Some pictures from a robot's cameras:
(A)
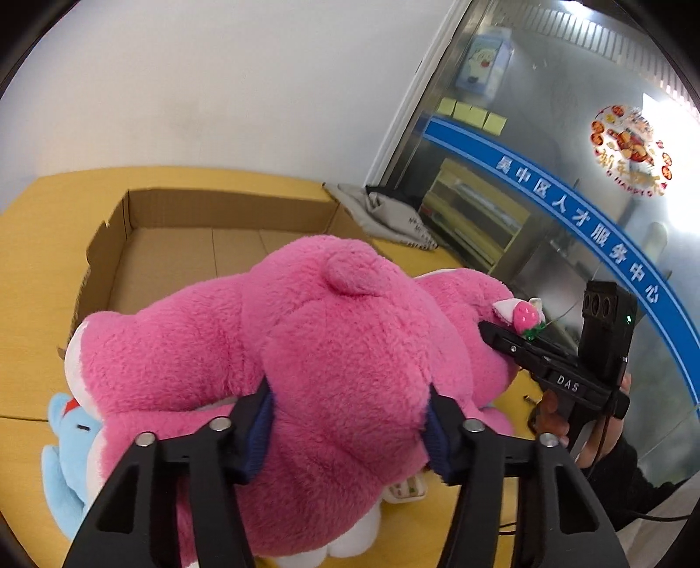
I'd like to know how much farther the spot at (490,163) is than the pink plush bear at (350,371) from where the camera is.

0.661 metres

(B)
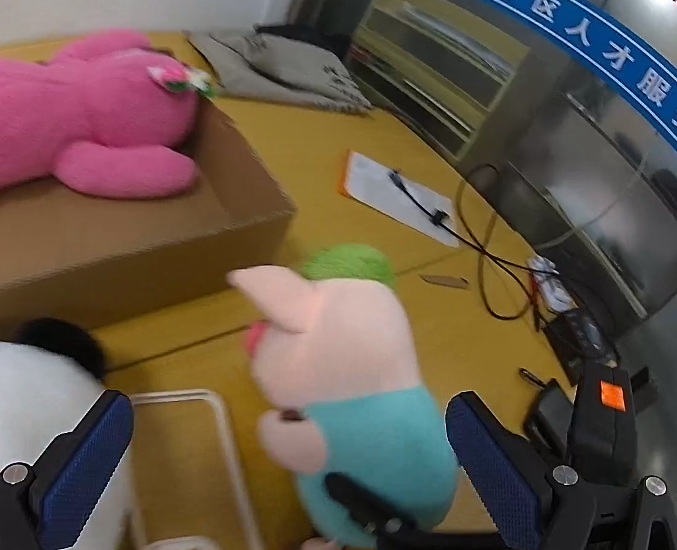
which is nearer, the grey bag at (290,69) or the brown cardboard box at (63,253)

The brown cardboard box

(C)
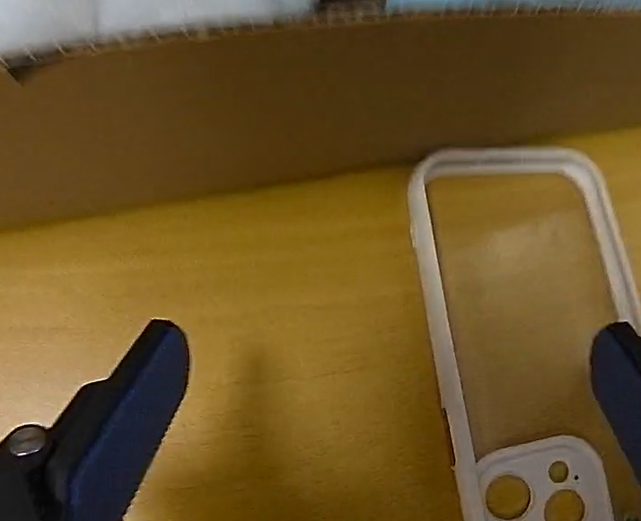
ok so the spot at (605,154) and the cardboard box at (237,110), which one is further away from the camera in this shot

The spot at (605,154)

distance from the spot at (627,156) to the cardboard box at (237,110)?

0.168 metres

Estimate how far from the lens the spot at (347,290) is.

0.175 metres

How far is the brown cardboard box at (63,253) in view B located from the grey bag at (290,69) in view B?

0.538 metres

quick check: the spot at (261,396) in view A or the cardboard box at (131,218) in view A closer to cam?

The spot at (261,396) in view A

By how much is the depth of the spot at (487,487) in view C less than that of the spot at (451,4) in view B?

0.467 metres

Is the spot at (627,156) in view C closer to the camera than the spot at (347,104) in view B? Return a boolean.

True

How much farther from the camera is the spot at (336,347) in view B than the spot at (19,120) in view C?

0.075 metres

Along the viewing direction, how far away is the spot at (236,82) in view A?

0.564 metres

